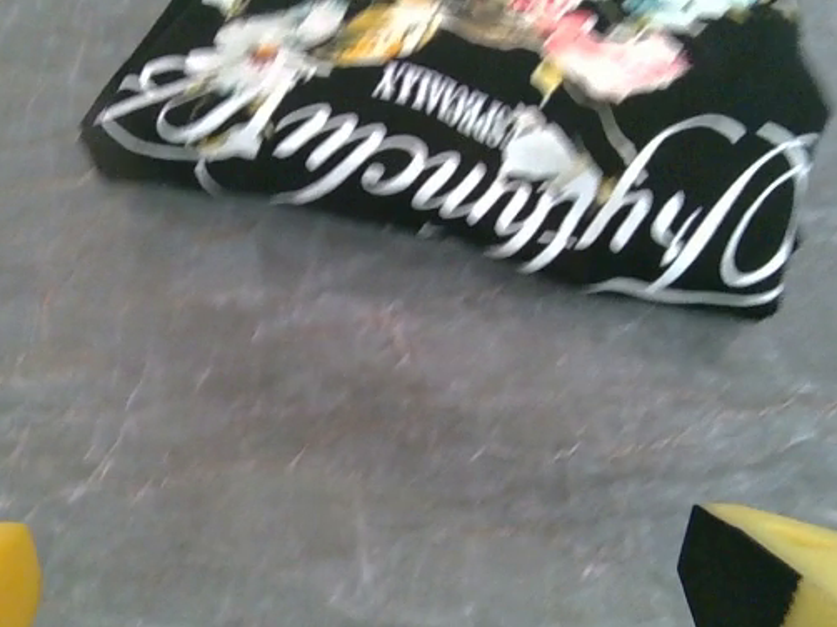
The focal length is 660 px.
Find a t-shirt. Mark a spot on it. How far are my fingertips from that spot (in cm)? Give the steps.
Where the fingertips would meet: at (356, 541), depth ~ 9.4 cm
T-shirt: at (491, 80), depth ~ 20.2 cm
Ahead = object depth - fingertip depth = 20.2 - 9.4 = 10.8 cm
Right of the fingertips ~ 4.3 cm
Down from the fingertips ~ -10.2 cm
Total distance = sqrt(ahead**2 + right**2 + down**2) = sqrt(10.8**2 + 4.3**2 + (-10.2)**2) = 15.5 cm
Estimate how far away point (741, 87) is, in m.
0.21
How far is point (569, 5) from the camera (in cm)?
24.2
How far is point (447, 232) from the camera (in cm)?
20.8
